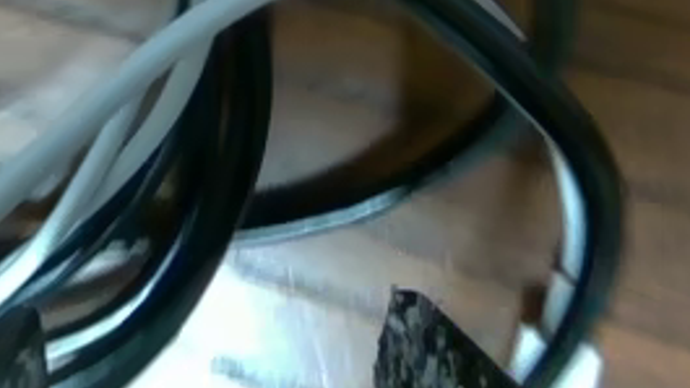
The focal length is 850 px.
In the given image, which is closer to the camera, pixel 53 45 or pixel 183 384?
pixel 53 45

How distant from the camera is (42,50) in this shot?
110 mm

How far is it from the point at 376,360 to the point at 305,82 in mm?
43

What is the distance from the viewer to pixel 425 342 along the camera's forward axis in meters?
0.089

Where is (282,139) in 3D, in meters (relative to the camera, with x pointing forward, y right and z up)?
(0.117, -0.009, 0.008)

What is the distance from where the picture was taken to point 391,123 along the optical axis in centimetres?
11.6

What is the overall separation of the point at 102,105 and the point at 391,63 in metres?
0.039

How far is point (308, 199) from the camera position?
120mm

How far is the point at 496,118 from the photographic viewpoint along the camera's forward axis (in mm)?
116

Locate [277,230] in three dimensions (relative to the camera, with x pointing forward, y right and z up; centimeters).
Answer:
(12.2, -1.0, -0.5)

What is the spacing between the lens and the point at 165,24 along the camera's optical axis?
0.110 meters

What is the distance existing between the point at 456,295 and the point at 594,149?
0.028 m

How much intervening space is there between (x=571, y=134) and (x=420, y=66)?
0.020 m

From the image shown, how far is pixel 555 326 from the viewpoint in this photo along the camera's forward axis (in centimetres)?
12.8

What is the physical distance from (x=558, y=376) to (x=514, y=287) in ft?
0.049

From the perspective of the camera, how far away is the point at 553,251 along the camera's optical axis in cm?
12.4

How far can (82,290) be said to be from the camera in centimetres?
12.1

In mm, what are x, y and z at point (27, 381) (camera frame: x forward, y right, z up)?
(91, -35, -21)
